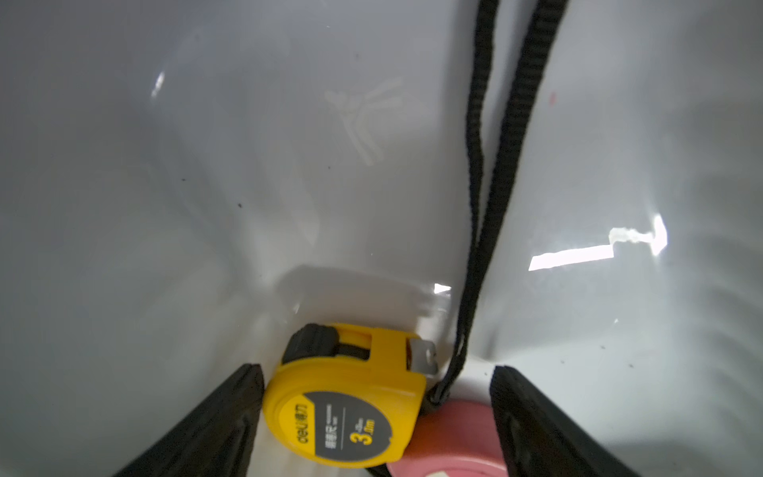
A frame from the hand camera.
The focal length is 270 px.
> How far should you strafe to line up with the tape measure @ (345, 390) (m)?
left: 0.010
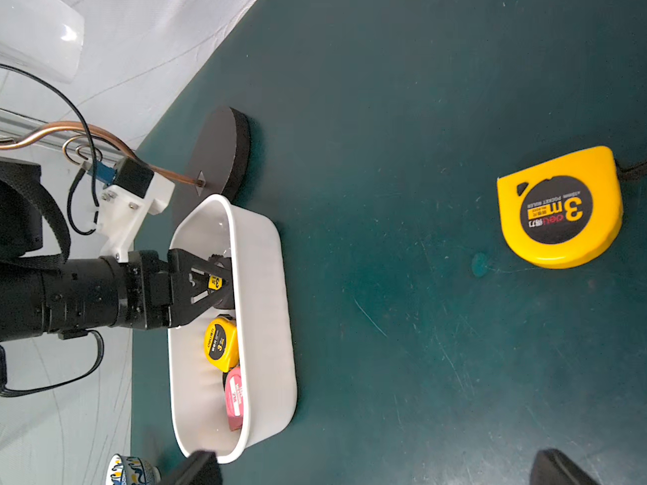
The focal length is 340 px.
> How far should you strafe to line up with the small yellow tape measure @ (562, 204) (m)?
right: 0.103
